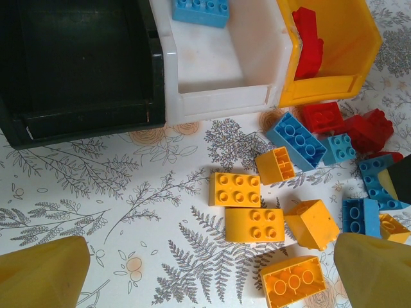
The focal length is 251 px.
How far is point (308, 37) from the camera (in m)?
0.25
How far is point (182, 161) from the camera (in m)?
0.25
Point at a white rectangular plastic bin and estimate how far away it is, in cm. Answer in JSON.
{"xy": [218, 99], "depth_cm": 23.5}
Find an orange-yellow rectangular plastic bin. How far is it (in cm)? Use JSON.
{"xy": [321, 86], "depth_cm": 27.9}
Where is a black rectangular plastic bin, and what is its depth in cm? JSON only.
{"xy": [77, 119], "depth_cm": 19.5}
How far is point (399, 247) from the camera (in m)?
0.08
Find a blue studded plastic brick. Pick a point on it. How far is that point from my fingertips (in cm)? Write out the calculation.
Where the fingertips would meet: pixel (212, 245), depth: about 9.4 cm
Blue studded plastic brick: pixel (200, 10), depth: about 28.1 cm
Forward = object depth - fingertip depth = 28.1 - 9.4 = 18.7 cm
Right of the fingertips: about -1.0 cm
Down from the fingertips: about -19.8 cm
Total distance = sqrt(forward^2 + right^2 + down^2) = sqrt(18.7^2 + (-1.0)^2 + (-19.8)^2) = 27.3 cm
